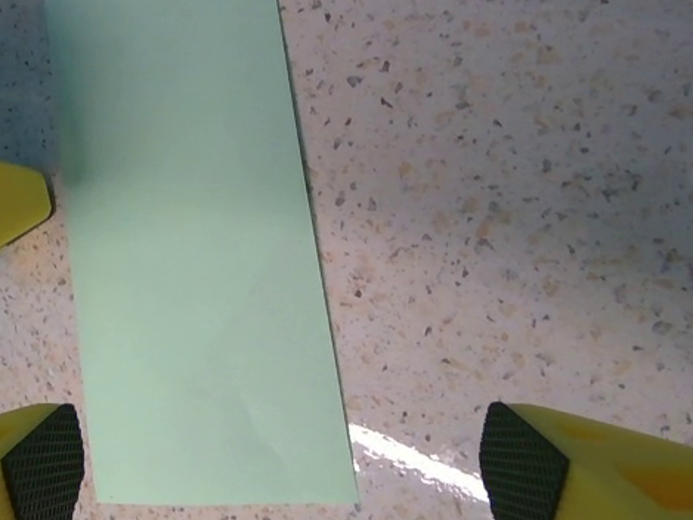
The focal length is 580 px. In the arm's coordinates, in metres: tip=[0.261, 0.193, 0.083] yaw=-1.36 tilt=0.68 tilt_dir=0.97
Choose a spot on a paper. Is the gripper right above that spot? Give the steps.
Paper: at (213, 384)
Where the gripper would land: (416, 344)
Error right in the picture ≈ -0.069 m
Error up in the picture ≈ -0.019 m
Picture right, in the arm's axes = (cos(yaw), sin(yaw)) = (cos(-1.36), sin(-1.36)) = (0.209, -0.978)
Picture up, in the arm's axes = (-sin(yaw), cos(yaw)) = (0.978, 0.209)
Move = error right × picture right + error up × picture up = -0.069 × (0.209, -0.978) + (-0.019) × (0.978, 0.209) = (-0.033, 0.064) m
Goal = tip + move = (0.261, 0.193) + (-0.033, 0.064) = (0.228, 0.257) m
Distance to move = √((-0.033)² + 0.064²) = 0.072 m
Lined up (within 0.02 m)? 0.072 ≥ 0.02, so no
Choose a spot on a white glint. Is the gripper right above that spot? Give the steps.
White glint: at (452, 480)
Where the gripper would land: (416, 344)
Error right in the picture ≈ 0.009 m
Error up in the picture ≈ -0.036 m
Picture right, in the arm's axes = (cos(yaw), sin(yaw)) = (cos(-1.36), sin(-1.36)) = (0.209, -0.978)
Picture up, in the arm's axes = (-sin(yaw), cos(yaw)) = (0.978, 0.209)
Move = error right × picture right + error up × picture up = 0.009 × (0.209, -0.978) + (-0.036) × (0.978, 0.209) = (-0.033, -0.016) m
Goal = tip + move = (0.261, 0.193) + (-0.033, -0.016) = (0.228, 0.177) m
Distance to move = √((-0.033)² + (-0.016)²) = 0.037 m
Lined up (within 0.02 m)? 0.037 ≥ 0.02, so no
